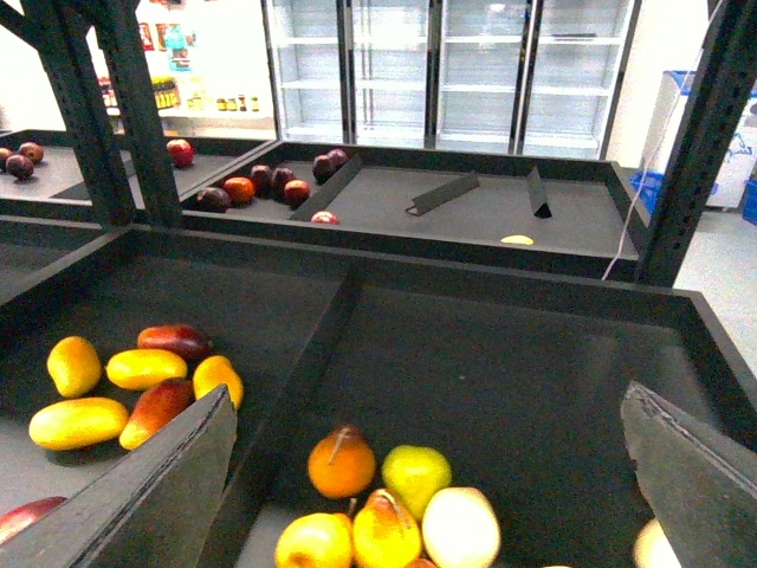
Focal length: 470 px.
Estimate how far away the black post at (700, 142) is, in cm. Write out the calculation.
Real size ≈ 7.1 cm
Edge pixels: (678, 135), (725, 150)
Size in pixels = √((725 − 678)² + (150 − 135)²) = 49 px
Depth = focal length × real size / size in pixels = 470 × 7.1 / 49 = 68.1 cm
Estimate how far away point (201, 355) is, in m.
0.751
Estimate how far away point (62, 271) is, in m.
0.897
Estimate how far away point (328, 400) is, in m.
0.693
